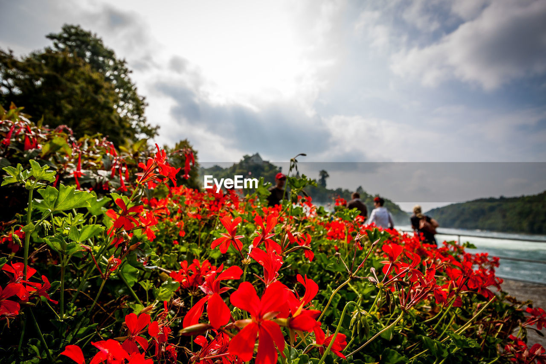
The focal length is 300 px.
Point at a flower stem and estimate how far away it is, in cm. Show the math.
Pixel: (27, 234)
Opposite edges: (25, 279), (30, 190)
Span in pixels = √((30 - 25)² + (279 - 190)²) = 89 px
True span ≈ 10.3 cm
Depth = focal length · true span / span in pixels = 300 · 10.3 / 89 = 34.7 cm
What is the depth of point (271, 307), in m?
0.226
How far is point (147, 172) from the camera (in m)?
0.378
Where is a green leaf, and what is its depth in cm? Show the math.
Pixel: (63, 198)
Opposite edges: (35, 203), (94, 196)
Span in pixels = √((94 - 35)² + (203 - 196)²) = 59 px
True span ≈ 7.5 cm
Depth = focal length · true span / span in pixels = 300 · 7.5 / 59 = 38.1 cm
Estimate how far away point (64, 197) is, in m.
0.376
